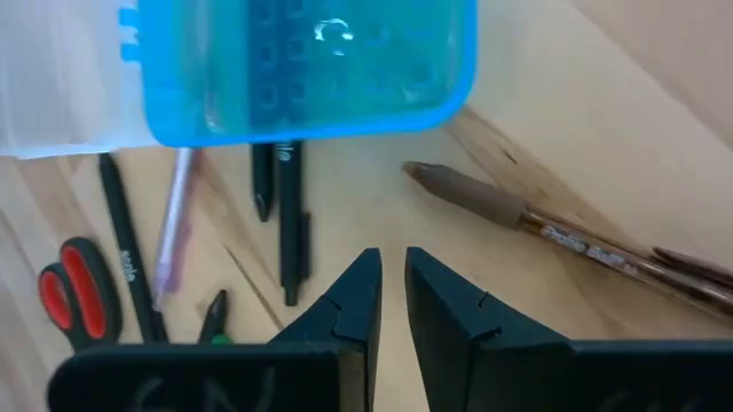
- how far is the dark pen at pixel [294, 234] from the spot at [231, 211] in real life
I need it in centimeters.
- 4.2 centimeters or so.
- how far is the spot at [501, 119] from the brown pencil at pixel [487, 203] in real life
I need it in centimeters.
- 2.9 centimeters or so.
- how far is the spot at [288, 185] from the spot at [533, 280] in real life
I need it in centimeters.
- 10.4 centimeters or so.
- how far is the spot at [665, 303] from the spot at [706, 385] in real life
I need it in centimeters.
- 9.7 centimeters or so.
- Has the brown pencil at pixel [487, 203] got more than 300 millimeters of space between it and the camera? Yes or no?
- No
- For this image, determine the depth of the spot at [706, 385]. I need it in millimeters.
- Roughly 36 millimeters.
